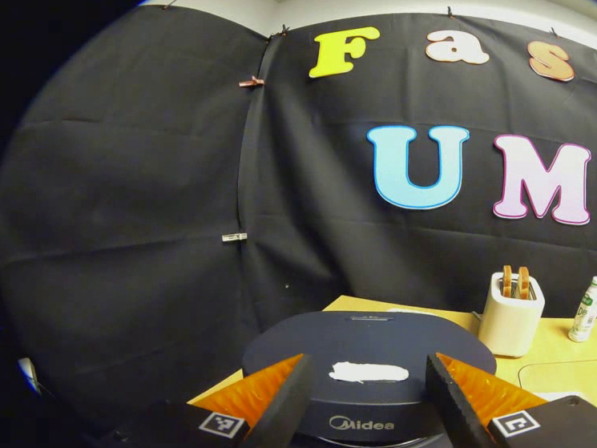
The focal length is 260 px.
In this image, pixel (x=260, y=77) is behind pixel (x=446, y=74) by roughly 362 millimeters.
Pixel (x=538, y=370) is at a depth of 264 millimeters.
The direct distance between pixel (x=188, y=349) and pixel (x=182, y=304) works out to 190 millimeters.
